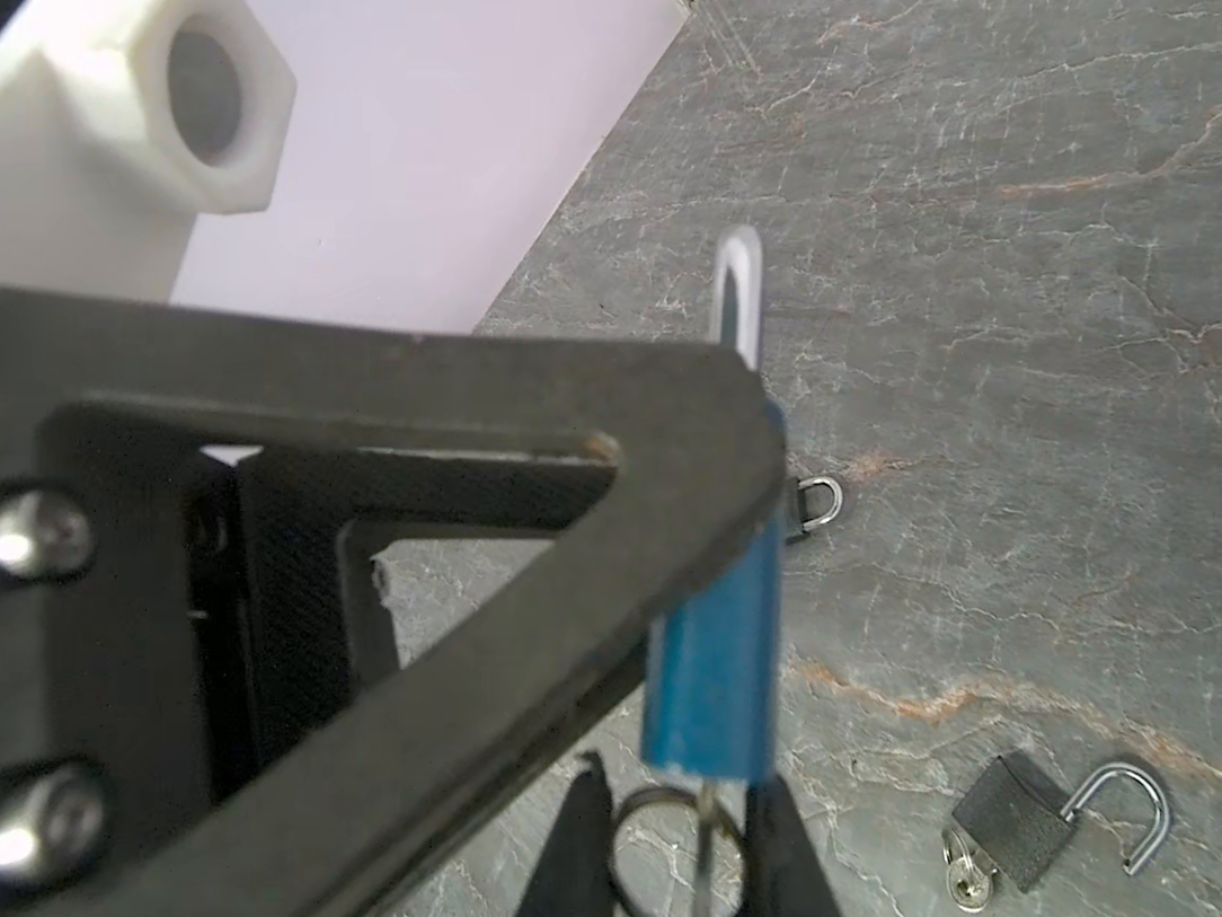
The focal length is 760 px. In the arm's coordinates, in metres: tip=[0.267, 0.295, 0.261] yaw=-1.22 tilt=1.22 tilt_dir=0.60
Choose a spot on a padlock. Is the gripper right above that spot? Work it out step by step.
Padlock: at (1009, 834)
Spot straight below the gripper: (663, 816)
Offset right in the image ≈ -0.010 m (measured parallel to the ground, though from here the point appears right of the landing spot)
Offset up in the image ≈ 0.032 m (measured parallel to the ground, though from here the point appears below the landing spot)
Image right, in the arm's axes = (cos(yaw), sin(yaw)) = (cos(-1.22), sin(-1.22)) = (0.344, -0.939)
Image up, in the arm's axes = (-sin(yaw), cos(yaw)) = (0.939, 0.344)
Move = offset right · image right + offset up · image up = -0.010 · (0.344, -0.939) + 0.032 · (0.939, 0.344) = (0.027, 0.020) m
New position = tip + move = (0.267, 0.295) + (0.027, 0.020) = (0.294, 0.315) m
Length of the move = √(0.027² + 0.020²) = 0.034 m
Lined up (within 0.02 m)? 0.034 ≥ 0.02, so no
